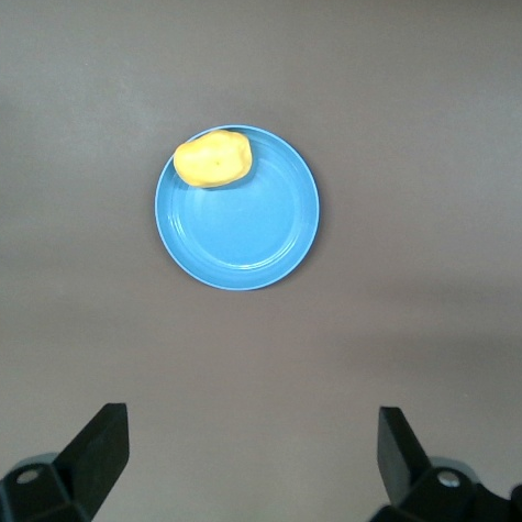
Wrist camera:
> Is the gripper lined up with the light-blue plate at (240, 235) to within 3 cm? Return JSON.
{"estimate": false}
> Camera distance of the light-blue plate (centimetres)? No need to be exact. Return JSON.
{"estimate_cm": 54}
